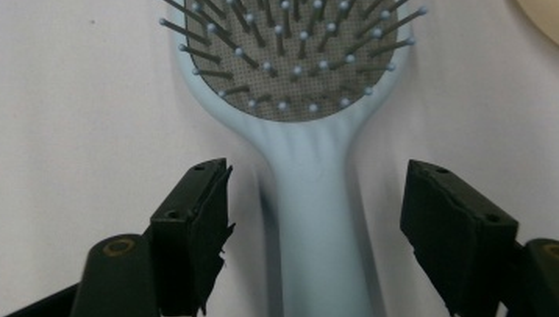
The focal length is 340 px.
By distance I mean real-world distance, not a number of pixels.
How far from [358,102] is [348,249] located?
0.037 meters

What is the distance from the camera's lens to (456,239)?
64 millimetres

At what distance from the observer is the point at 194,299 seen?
0.066 metres

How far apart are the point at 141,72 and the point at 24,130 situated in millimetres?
45

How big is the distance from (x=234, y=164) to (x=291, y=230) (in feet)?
0.123

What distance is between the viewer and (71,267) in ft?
0.370

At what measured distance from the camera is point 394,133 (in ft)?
0.375

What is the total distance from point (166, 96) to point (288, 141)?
2.15 inches

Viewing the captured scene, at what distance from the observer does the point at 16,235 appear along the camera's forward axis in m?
0.114

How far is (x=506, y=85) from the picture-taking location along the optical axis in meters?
0.115

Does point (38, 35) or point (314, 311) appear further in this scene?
point (38, 35)

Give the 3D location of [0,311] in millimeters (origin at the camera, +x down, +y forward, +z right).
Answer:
(50, 112, -92)

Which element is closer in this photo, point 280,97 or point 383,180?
point 280,97

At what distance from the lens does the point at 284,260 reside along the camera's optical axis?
87 mm

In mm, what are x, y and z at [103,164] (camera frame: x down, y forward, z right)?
(2, 115, -60)

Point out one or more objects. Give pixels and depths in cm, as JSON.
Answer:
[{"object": "handle", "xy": [314, 228], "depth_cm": 8.4}]

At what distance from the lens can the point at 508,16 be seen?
0.383 ft
